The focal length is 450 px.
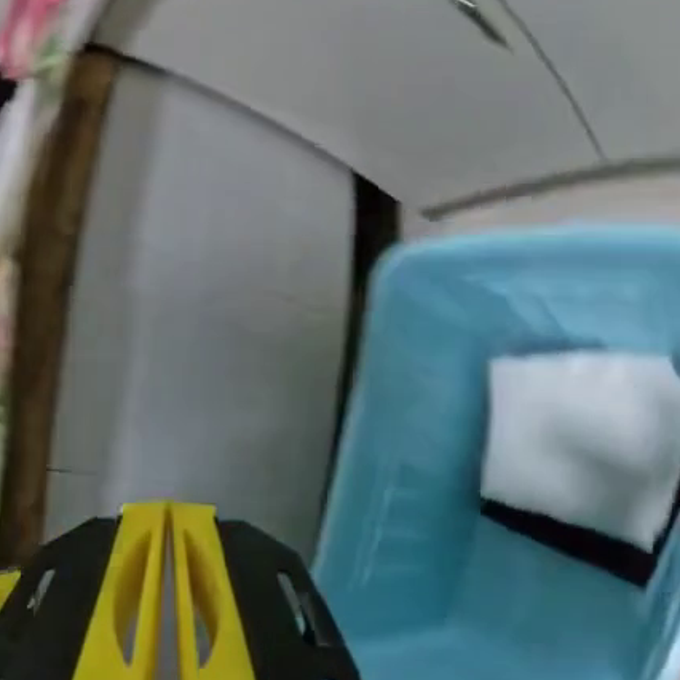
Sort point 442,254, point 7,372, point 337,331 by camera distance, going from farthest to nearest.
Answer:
point 337,331 > point 442,254 > point 7,372

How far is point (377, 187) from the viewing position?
947 mm

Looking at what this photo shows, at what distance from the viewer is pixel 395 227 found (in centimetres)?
105.4

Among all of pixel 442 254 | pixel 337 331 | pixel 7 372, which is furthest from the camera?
pixel 337 331

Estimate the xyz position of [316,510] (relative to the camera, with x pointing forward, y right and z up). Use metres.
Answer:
(0.697, -0.029, -0.267)

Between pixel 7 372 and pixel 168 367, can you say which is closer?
pixel 7 372

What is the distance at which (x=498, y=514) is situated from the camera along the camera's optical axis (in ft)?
2.23

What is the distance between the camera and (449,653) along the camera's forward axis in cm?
59.2

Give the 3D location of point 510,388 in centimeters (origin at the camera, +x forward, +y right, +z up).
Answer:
(67.8, 25.3, -5.7)

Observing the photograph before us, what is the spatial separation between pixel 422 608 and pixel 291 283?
1.751ft

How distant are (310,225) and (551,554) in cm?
61.8

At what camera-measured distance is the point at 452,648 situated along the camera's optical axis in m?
0.61

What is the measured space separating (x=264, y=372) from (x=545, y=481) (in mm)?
427

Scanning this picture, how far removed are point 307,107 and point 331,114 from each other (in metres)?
0.04

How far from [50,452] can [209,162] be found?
0.46 meters

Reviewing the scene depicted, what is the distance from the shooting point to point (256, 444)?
2.052 feet

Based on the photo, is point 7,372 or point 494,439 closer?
point 7,372

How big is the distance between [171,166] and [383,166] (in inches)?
15.68

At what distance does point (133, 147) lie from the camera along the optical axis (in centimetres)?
55.9

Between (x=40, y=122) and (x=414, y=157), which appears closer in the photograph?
(x=40, y=122)

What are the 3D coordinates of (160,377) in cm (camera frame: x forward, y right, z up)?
(53.4, -21.9, -4.0)

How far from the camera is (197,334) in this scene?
0.58 m

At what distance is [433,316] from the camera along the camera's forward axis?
620 millimetres
